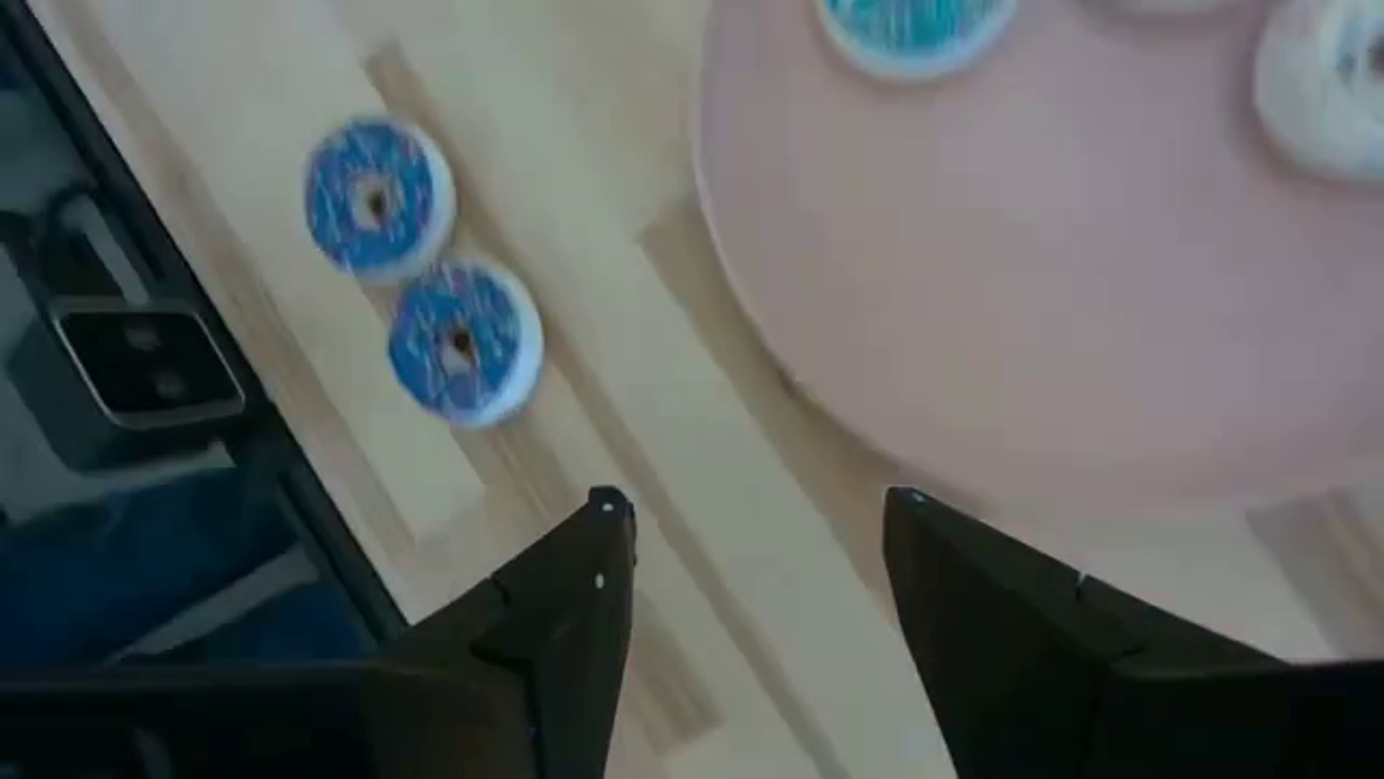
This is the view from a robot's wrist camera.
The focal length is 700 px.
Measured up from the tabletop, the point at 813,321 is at 1.9 cm.
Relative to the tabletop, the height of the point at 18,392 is 5.4 cm.
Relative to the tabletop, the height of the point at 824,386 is 2.5 cm.
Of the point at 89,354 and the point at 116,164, the point at 116,164 is lower.
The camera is 20.0 cm above the tabletop.
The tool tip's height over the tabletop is 9.4 cm.
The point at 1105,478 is 2.3 cm above the tabletop.
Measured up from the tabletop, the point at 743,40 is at 1.8 cm.
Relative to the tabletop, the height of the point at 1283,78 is 2.0 cm.
